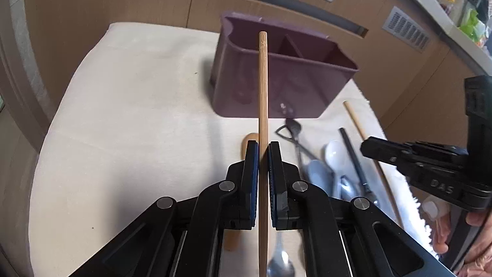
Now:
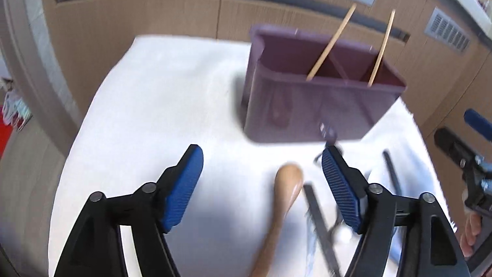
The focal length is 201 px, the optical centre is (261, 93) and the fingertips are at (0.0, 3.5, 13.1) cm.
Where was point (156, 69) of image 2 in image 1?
[132, 51]
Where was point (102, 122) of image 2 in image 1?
[81, 98]
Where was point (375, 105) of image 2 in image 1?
[330, 88]
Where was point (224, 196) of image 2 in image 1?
[195, 162]
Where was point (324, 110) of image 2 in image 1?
[284, 91]
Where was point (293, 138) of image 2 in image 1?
[256, 113]
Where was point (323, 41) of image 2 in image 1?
[284, 27]
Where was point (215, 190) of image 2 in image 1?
[186, 156]
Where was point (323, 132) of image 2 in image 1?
[283, 110]
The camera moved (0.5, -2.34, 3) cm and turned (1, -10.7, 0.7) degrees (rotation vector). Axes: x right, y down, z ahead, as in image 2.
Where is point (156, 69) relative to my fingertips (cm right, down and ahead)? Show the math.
Match in image 1: (132, 51)
Lens distortion: too large to triangulate
Depth by eye ≈ 27.9 cm
Right of the camera ≈ -16.3 cm
Down from the camera ≈ -3.7 cm
From the fingertips = (right, down, depth) − fingertips = (-16.3, -3.7, 27.9) − (0.0, 3.5, 13.1) = (-16.3, -7.2, 14.8) cm
Between the fingers? no
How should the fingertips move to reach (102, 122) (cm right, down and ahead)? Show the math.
Match in image 1: (81, 98)
Lens distortion: too large to triangulate
Depth by eye ≈ 19.1 cm
Right of the camera ≈ -19.9 cm
Down from the camera ≈ 3.6 cm
From the fingertips = (right, down, depth) − fingertips = (-19.9, 3.6, 19.1) − (0.0, 3.5, 13.1) = (-19.9, 0.1, 6.0) cm
Between the fingers? no
